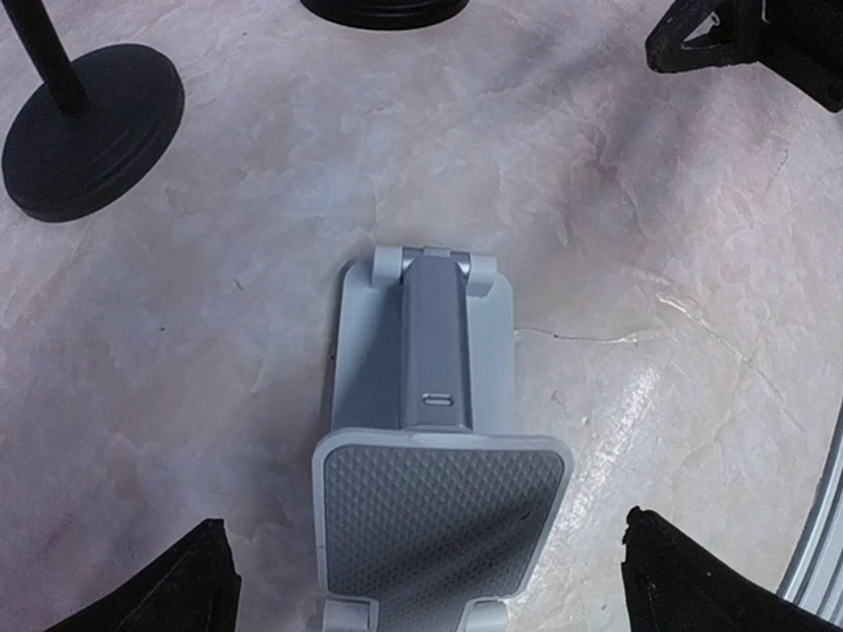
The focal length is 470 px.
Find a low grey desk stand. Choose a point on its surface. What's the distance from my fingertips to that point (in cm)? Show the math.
Where the fingertips would meet: at (428, 546), depth ~ 9.4 cm
Low grey desk stand: at (437, 500), depth ~ 11.0 cm
Ahead = object depth - fingertip depth = 11.0 - 9.4 = 1.6 cm
Right of the fingertips ~ 0.3 cm
Down from the fingertips ~ -0.5 cm
Straight-line distance = sqrt(ahead**2 + right**2 + down**2) = sqrt(1.6**2 + 0.3**2 + (-0.5)**2) = 1.7 cm
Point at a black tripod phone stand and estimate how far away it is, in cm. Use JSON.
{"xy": [100, 121], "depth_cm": 17.5}
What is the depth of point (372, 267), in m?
0.175
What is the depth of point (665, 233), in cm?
21.1
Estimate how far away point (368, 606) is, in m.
0.131
